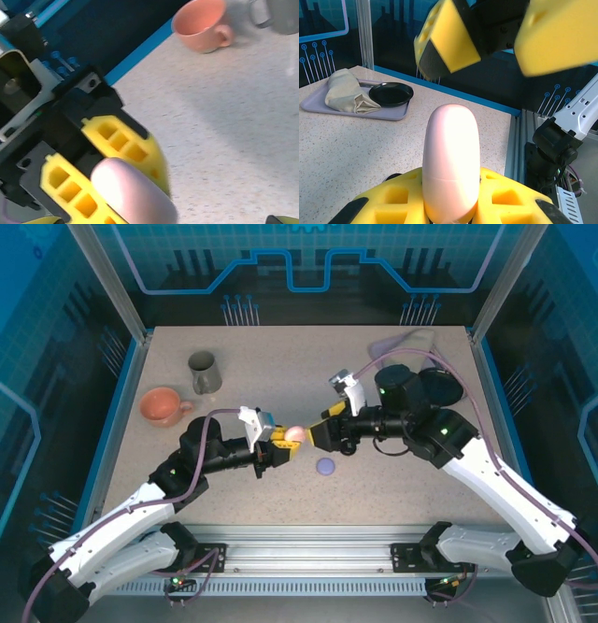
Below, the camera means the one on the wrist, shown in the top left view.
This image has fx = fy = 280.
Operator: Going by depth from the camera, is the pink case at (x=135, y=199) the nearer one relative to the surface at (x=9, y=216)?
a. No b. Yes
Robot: b.
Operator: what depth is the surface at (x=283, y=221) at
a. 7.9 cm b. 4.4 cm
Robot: a.
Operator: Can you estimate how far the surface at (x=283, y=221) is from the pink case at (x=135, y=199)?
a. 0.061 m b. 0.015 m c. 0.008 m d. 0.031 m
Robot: a.
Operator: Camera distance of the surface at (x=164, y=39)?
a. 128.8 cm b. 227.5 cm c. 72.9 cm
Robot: c.
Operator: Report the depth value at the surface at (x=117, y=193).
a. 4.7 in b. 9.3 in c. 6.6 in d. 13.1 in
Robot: a.
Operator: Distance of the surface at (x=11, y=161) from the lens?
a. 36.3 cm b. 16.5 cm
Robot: b.
